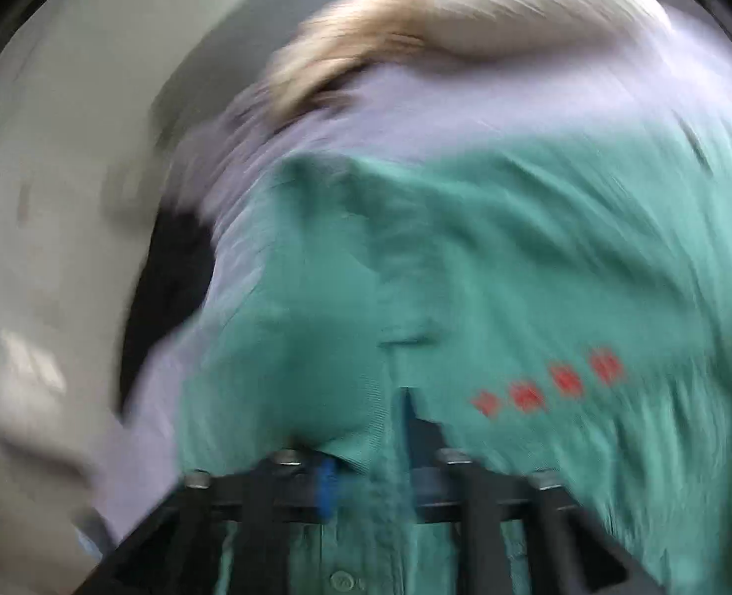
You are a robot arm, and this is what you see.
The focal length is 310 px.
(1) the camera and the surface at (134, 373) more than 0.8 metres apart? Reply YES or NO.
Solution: NO
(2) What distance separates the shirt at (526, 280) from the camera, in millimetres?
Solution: 129 millimetres
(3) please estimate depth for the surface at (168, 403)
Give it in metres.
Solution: 0.324 metres
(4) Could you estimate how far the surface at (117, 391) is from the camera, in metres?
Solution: 0.422 metres
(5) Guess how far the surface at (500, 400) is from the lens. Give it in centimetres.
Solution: 11.0 centimetres
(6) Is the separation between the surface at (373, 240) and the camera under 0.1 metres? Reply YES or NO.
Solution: NO
